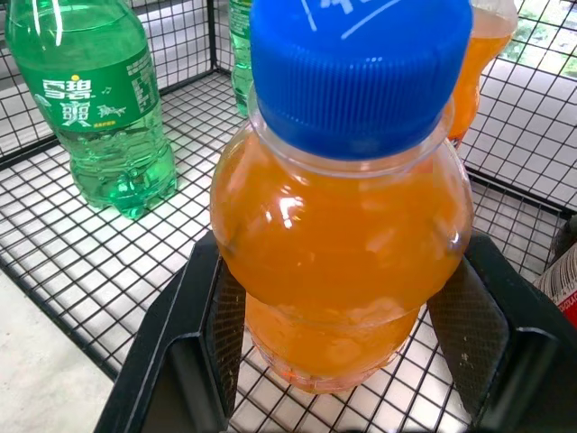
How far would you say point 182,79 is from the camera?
0.37 metres

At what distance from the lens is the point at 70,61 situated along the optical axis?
16.0cm

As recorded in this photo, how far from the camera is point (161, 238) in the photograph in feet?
0.74

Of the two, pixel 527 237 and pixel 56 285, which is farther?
pixel 527 237

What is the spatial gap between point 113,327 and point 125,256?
4.6 cm

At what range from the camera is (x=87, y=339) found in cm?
17.5

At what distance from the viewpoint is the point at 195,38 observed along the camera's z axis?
408 millimetres

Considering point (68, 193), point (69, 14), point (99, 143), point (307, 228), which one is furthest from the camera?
point (68, 193)

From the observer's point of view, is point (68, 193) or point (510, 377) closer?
point (510, 377)

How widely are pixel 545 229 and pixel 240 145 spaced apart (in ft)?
0.91

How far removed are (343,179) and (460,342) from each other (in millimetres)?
44

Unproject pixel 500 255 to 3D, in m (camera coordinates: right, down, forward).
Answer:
(0.044, 0.008, 0.071)

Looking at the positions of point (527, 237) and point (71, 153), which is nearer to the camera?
point (71, 153)

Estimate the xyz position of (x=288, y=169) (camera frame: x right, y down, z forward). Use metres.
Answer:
(0.001, -0.008, 0.059)

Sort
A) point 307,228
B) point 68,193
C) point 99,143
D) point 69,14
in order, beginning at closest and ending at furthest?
point 307,228
point 69,14
point 99,143
point 68,193

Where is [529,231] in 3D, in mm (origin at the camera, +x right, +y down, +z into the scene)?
(177, 12, 255)

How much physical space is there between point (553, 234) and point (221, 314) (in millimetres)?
279

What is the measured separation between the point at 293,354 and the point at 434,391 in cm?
11.7

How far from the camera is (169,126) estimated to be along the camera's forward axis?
12.29 inches

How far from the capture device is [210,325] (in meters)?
0.06

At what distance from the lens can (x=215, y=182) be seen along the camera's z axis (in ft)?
0.24

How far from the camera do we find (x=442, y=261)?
6.5cm

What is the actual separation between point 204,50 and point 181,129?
5.95 inches
